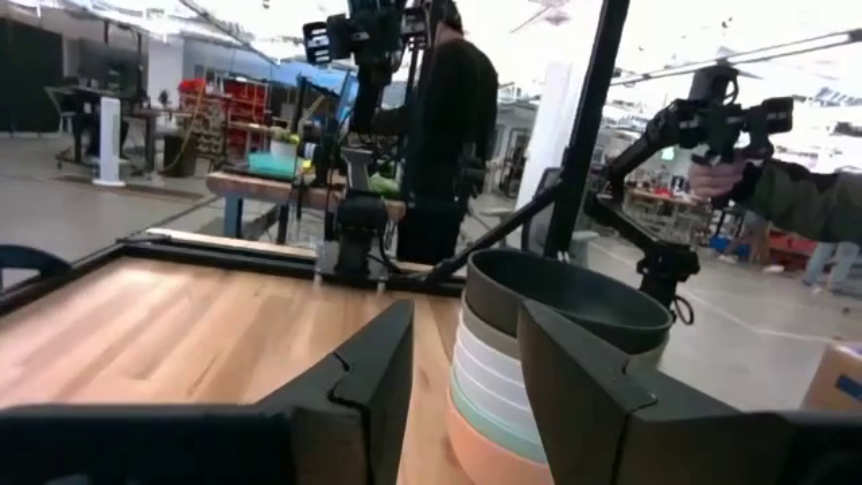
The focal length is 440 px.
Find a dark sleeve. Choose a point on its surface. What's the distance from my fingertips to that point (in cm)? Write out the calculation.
Where the fingertips would meet: pixel (474, 322), depth ≈ 11.0 cm
Dark sleeve: pixel (810, 202), depth ≈ 80.3 cm
Ahead = object depth - fingertip depth = 80.3 - 11.0 = 69.3 cm
Right of the fingertips ≈ 69.0 cm
Down from the fingertips ≈ -10.0 cm
Distance = √(ahead² + right² + down²) = √(69.3² + 69.0² + (-10.0)²) = 98.3 cm
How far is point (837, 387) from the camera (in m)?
2.357
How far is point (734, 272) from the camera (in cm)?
515.6
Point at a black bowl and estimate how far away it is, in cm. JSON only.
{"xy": [513, 276], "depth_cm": 38.2}
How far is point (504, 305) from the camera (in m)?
0.283
